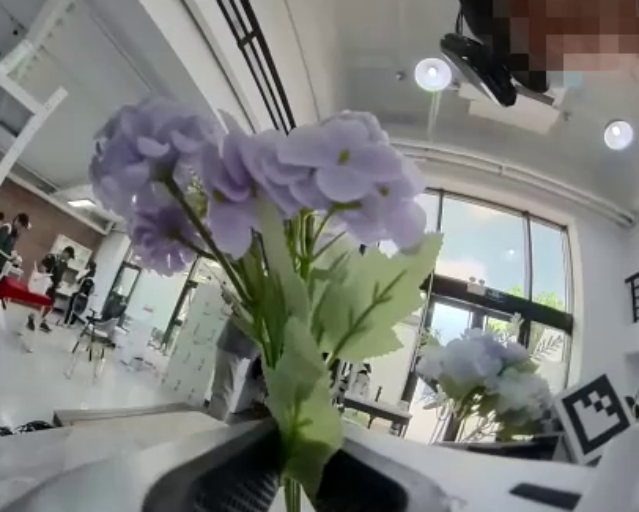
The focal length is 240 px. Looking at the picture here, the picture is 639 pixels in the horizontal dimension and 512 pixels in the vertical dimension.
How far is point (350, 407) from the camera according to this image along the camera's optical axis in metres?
2.193

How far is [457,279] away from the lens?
353.6 centimetres

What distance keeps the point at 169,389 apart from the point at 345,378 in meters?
2.566

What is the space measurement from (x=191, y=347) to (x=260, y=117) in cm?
299.9

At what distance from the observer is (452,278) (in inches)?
140.23

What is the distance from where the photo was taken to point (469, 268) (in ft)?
11.778

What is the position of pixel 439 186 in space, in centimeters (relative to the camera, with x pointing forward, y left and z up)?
(429.0, -221.0, 131.9)

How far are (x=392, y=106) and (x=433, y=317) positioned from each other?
3.890 meters

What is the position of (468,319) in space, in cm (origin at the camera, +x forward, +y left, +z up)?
(325.0, -224.5, -85.6)

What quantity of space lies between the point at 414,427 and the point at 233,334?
2.845 m

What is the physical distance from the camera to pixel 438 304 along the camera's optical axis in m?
3.417

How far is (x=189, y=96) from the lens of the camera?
1436mm

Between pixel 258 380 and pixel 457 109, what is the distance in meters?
5.494

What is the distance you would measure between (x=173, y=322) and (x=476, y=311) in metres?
5.302

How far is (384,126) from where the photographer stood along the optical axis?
4.424 m

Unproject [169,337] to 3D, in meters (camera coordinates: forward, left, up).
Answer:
(3.862, 2.895, -1.505)

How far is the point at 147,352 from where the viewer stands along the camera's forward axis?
11.864 feet

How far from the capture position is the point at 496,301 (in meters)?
3.285
